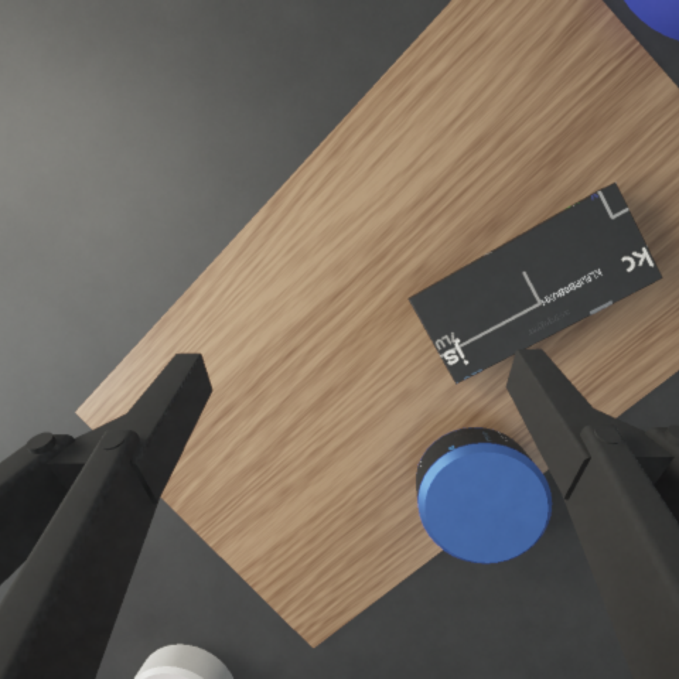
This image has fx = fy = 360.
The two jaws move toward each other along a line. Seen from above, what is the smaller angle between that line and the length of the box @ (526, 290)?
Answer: ~29 degrees
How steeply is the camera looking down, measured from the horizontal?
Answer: ~78 degrees
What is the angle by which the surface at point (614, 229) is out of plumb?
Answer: ~90 degrees
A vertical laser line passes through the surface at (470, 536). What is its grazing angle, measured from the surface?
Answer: ~90 degrees
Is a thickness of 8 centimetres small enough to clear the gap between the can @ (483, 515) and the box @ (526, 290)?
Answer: Nope
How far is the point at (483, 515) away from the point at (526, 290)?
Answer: ~15 centimetres
